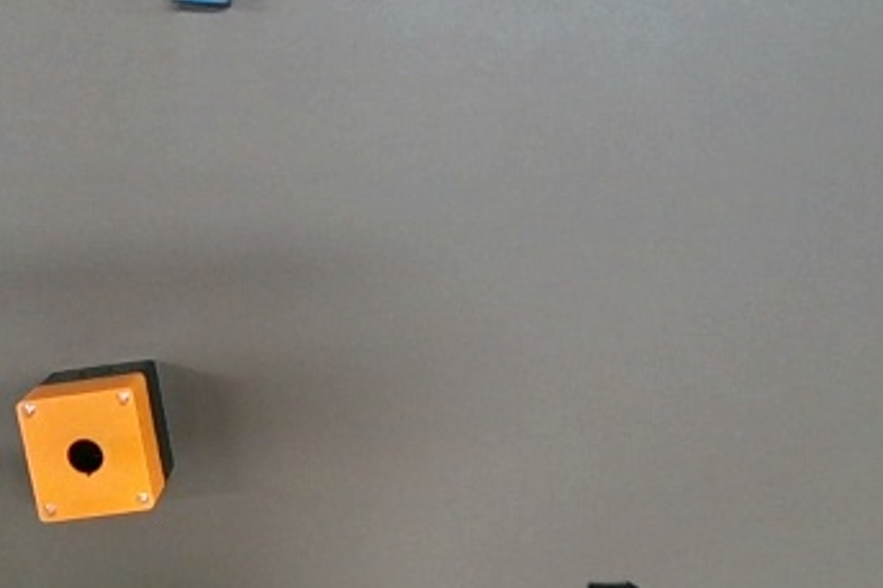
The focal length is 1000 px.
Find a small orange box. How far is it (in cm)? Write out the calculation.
Position in the image: (93, 419)
Edge pixels: (27, 455), (166, 430)
Span in pixels = sqrt((166 - 27)^2 + (455 - 430)^2) = 141 px
Real span ≈ 8.5 cm
Distance = focal length * real span / span in pixels = 1000 * 8.5 / 141 = 60.3 cm
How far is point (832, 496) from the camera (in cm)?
66.3
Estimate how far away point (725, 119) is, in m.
0.622
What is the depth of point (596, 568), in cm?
67.4
